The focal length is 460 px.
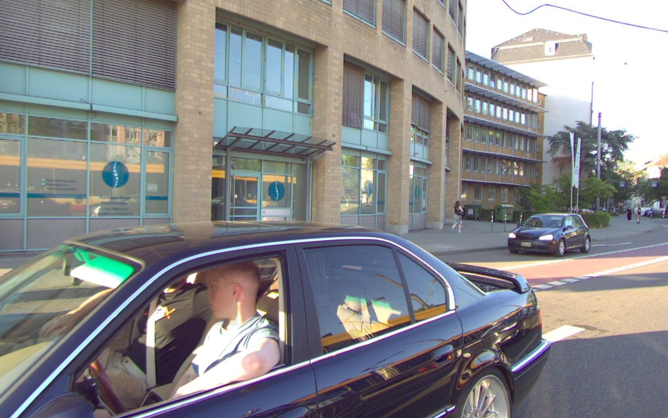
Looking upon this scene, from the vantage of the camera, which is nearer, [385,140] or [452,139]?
[385,140]

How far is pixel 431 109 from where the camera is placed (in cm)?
2573

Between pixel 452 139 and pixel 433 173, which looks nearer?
pixel 433 173

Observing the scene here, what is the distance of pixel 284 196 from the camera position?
16252mm

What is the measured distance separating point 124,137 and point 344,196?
27.8ft

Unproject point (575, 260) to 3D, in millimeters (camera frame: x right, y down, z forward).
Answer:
(7242, 1464, 14209)

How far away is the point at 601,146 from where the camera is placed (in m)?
51.1

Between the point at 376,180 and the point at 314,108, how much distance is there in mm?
5023

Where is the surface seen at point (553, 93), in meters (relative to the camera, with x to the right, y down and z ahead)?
(29.10, -14.71, 62.54)

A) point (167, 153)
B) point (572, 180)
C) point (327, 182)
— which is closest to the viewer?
point (167, 153)

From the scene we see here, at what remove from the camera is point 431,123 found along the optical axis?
25753 millimetres

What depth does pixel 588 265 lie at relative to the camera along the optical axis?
42.2ft

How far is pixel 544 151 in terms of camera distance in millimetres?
62538

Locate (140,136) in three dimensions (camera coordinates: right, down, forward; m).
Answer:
(-6.53, -2.35, 15.17)

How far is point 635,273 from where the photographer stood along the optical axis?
1135 centimetres

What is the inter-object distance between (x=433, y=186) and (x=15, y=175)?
20.1 metres

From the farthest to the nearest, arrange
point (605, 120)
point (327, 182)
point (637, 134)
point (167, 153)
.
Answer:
point (637, 134), point (605, 120), point (327, 182), point (167, 153)

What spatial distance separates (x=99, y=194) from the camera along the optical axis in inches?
468

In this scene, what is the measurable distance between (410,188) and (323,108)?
678cm

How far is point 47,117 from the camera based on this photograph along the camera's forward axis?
37.2ft

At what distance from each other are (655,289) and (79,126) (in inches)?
571

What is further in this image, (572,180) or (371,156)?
(572,180)

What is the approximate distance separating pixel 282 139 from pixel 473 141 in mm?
39111
